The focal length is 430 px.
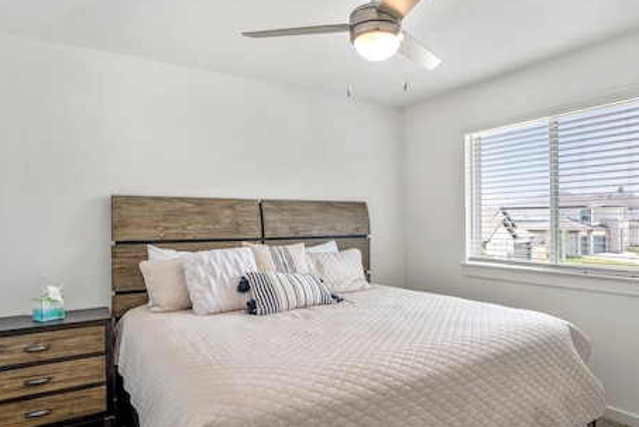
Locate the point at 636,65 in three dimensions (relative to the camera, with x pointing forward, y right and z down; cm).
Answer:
(239, 190, -89)

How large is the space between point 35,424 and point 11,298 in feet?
2.57

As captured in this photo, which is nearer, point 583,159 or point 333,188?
point 583,159

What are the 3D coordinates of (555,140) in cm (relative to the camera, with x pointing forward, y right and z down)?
(289, 169, -52)

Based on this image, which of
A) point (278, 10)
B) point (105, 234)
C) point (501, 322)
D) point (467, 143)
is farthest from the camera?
point (467, 143)

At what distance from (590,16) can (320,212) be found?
234 centimetres

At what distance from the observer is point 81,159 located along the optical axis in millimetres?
2946

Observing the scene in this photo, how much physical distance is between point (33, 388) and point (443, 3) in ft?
9.57

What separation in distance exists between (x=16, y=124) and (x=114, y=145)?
1.69ft

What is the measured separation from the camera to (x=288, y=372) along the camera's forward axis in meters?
1.46

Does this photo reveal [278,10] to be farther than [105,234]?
No

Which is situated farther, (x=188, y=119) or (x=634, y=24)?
(x=188, y=119)

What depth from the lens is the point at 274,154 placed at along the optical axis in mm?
3606

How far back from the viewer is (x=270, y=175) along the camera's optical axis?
3.58 metres

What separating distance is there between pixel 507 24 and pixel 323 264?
196 cm

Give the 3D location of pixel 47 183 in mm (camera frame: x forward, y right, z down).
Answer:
(2855, -1655, -177)

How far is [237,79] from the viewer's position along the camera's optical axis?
3472mm

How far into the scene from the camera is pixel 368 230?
3928mm

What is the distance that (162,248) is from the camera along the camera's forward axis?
3.06 m

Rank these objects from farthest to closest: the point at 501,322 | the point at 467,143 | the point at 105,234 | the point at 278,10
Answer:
the point at 467,143, the point at 105,234, the point at 278,10, the point at 501,322

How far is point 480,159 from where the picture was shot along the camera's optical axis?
3519 mm

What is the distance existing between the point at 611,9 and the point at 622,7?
5 centimetres

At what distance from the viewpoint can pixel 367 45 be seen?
1883 millimetres
